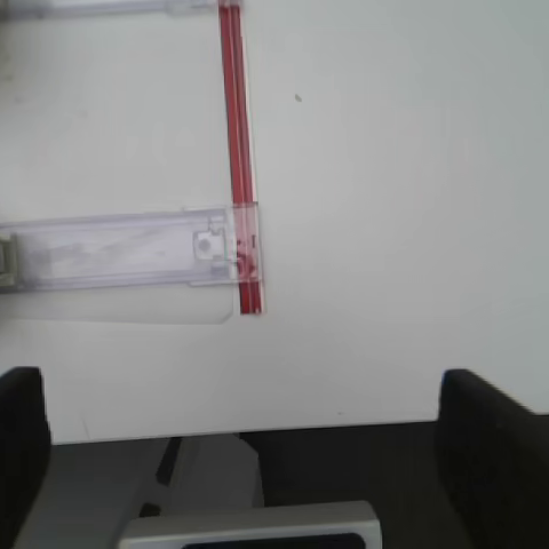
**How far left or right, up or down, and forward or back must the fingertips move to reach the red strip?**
Left 0.004m, up 0.075m and forward 0.195m

